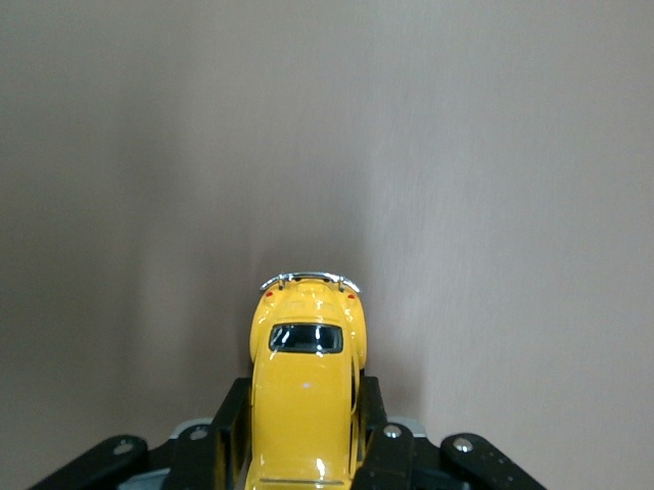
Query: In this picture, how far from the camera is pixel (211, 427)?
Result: 12.1 cm
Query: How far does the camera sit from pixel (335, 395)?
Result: 12.9 cm
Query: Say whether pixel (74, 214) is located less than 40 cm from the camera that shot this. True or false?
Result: True
